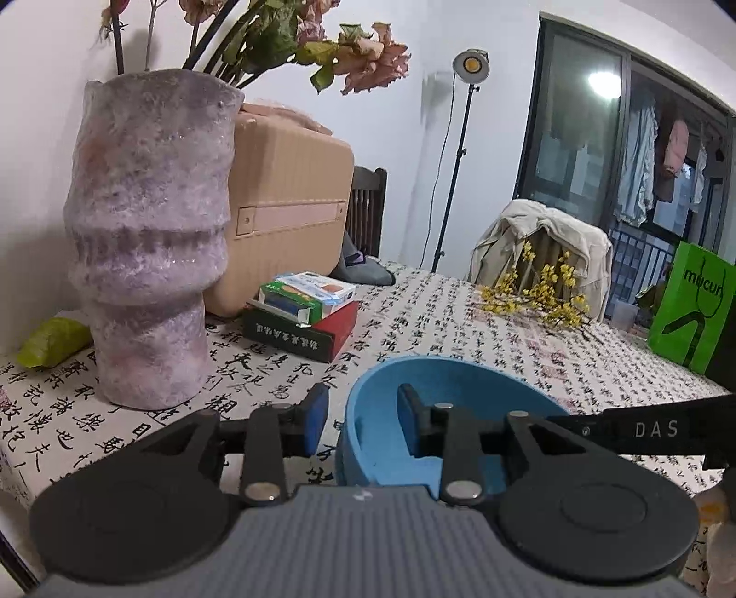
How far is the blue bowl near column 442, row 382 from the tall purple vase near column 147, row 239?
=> ~21 centimeters
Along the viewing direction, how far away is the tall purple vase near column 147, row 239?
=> ~18 centimeters
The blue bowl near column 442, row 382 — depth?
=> ~21 centimeters
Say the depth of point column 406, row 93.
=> ~138 centimeters
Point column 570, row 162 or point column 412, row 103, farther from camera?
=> point column 570, row 162
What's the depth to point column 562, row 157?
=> ~182 centimeters
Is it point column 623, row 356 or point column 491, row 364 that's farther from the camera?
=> point column 623, row 356
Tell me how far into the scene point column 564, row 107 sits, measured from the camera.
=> ~170 centimeters
